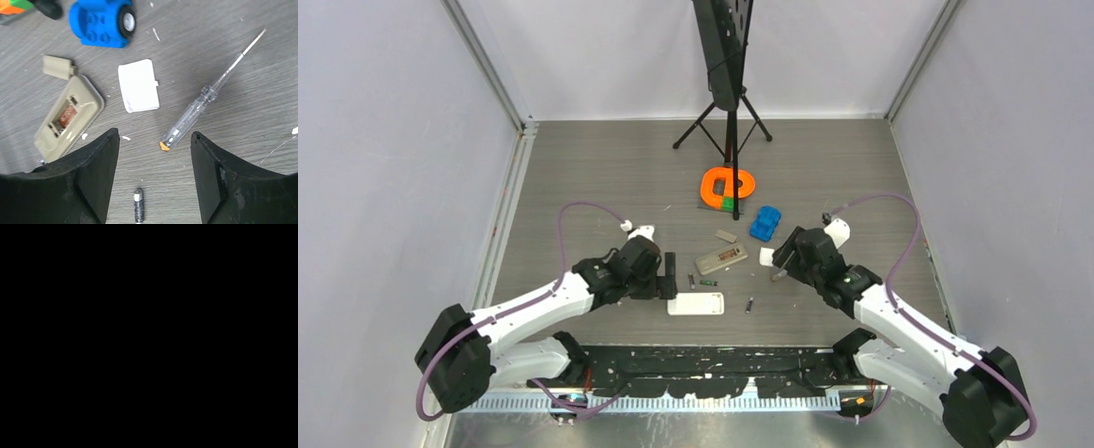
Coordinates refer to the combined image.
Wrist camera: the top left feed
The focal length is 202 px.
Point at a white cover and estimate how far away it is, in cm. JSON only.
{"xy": [138, 91], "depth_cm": 20.3}
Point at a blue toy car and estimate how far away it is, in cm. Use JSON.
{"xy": [101, 19], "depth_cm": 18.5}
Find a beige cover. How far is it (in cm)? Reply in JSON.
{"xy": [58, 67], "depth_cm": 24.2}
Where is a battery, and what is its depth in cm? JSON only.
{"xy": [138, 211], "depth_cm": 22.7}
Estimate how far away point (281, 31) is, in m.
0.147
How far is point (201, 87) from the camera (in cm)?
18.0
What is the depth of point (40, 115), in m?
0.286
